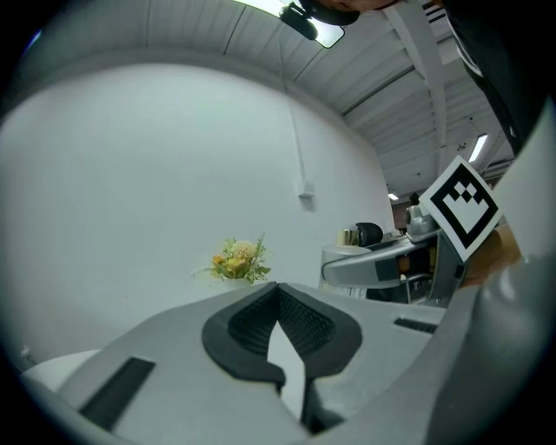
Can you tell me which is farther away, pixel <326, 222> or pixel <380, 146>? Pixel <380, 146> sits farther back.
How far back from the lens is pixel <187, 281>? About 0.369 meters.
depth of pixel <310, 179> I'd say 0.759 meters.
Tell me how far it is between pixel <380, 146> and pixel <187, 281>. About 3.376 meters apart.
Measure how far pixel <182, 284> and pixel <192, 248> are from each other. About 0.131 meters.
How far is pixel <182, 284> from where the picture was taken? The depth is 0.357 meters.
